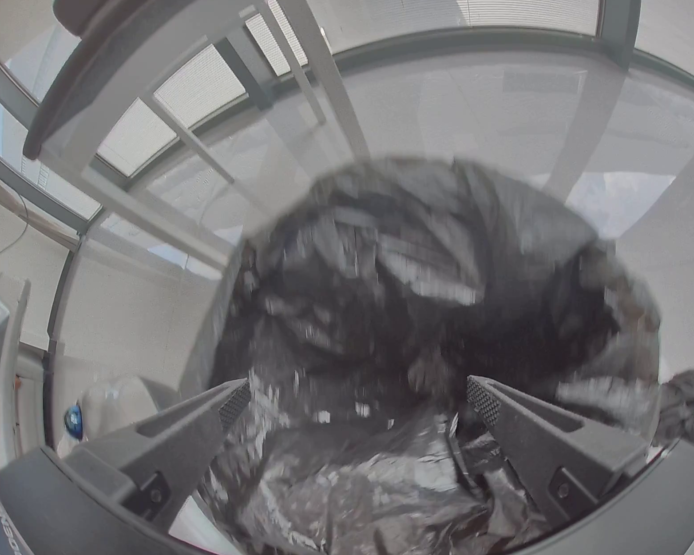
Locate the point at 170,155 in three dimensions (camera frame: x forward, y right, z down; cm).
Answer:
(99.2, -99.4, -66.6)

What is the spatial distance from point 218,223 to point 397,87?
0.654 meters

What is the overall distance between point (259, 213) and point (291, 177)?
0.121 m

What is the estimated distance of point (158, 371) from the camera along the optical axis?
0.472 metres

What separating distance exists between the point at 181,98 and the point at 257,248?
1277 millimetres

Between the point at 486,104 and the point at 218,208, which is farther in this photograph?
the point at 218,208

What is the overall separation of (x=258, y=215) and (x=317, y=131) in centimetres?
29.3

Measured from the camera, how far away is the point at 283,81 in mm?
716

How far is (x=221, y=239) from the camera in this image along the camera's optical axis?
54.8 cm

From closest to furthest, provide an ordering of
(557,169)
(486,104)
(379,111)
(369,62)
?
(557,169)
(486,104)
(379,111)
(369,62)

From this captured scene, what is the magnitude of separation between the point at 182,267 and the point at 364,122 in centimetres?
63.7

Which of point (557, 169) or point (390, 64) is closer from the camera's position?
point (557, 169)

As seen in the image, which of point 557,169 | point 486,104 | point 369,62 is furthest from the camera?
point 369,62

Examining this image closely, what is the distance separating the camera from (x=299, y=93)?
721mm

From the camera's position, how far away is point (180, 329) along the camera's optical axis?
0.487 metres

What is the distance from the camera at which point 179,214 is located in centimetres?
69.4

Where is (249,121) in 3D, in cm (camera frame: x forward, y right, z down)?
(76.4, -39.5, -61.8)

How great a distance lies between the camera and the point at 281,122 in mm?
668

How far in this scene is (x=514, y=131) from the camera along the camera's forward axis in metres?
0.361

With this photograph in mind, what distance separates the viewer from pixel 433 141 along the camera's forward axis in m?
0.424

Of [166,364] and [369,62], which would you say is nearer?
[166,364]

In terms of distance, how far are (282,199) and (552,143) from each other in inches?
24.10

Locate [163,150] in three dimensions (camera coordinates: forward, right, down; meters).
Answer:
(0.966, -1.035, -0.694)
